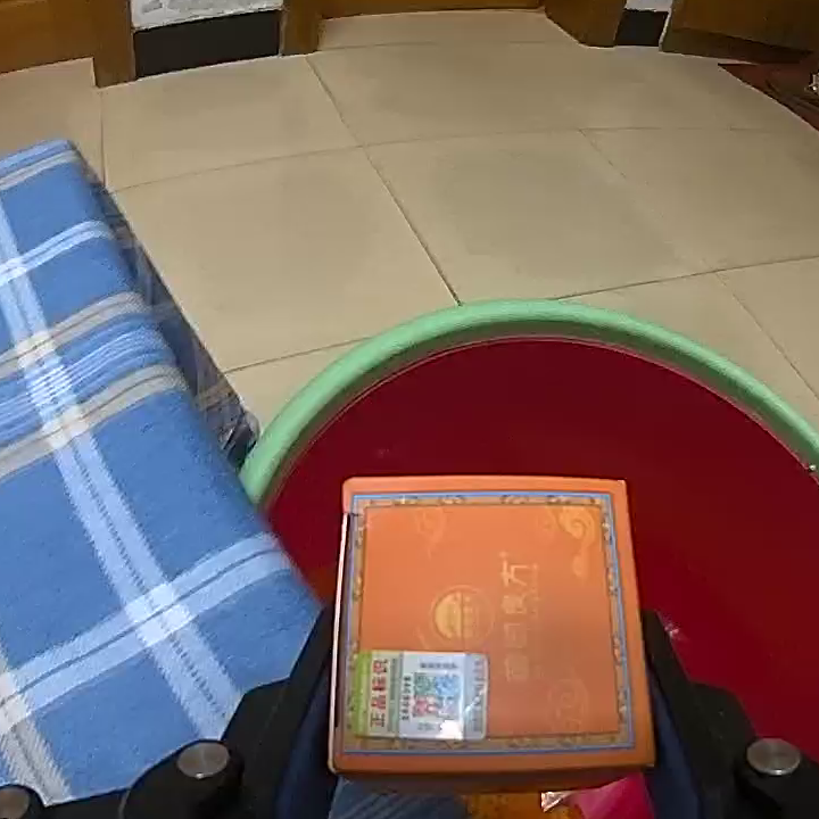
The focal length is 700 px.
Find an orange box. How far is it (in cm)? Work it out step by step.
Location: (493, 661)
Endpoints: (337, 633), (639, 633)
Size in the image = 639 − 337 = 302 px
Actual size ≈ 4.4 cm
Depth = focal length × actual size / size in the image = 700 × 4.4 / 302 = 10.2 cm
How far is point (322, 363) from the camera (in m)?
0.91
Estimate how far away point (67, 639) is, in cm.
14.0
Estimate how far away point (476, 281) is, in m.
1.07
